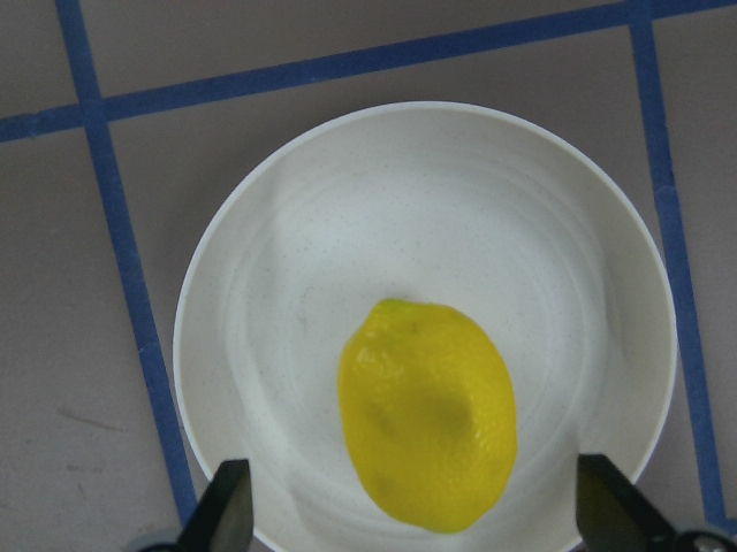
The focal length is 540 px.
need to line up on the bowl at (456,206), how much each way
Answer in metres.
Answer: Right by 0.02 meters; up by 0.08 meters
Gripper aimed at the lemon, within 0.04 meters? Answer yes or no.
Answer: Yes
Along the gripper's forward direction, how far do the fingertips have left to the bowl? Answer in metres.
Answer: 0.07 meters
